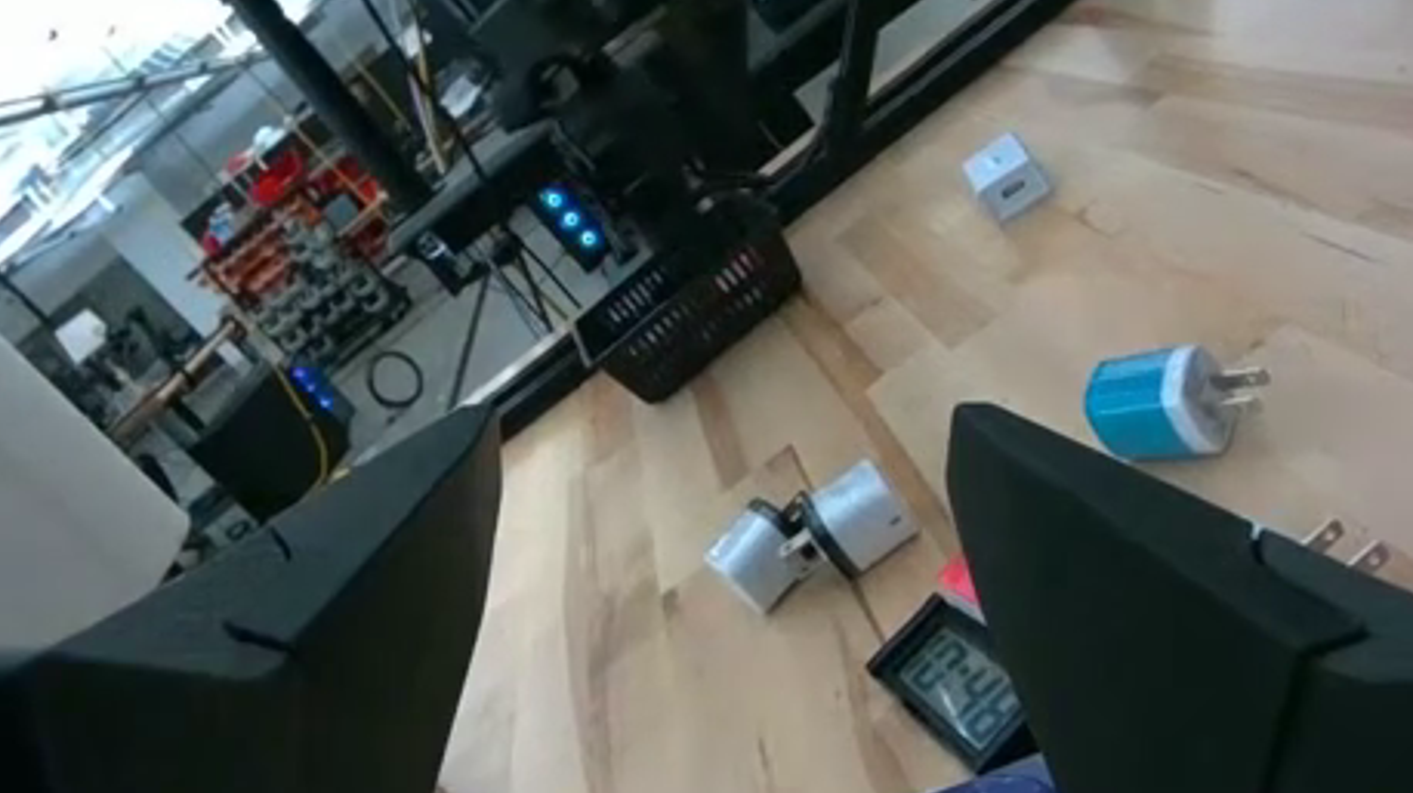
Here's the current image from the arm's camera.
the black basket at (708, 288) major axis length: 0.135 metres
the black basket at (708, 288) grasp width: 0.075 metres
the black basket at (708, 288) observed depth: 0.616 metres
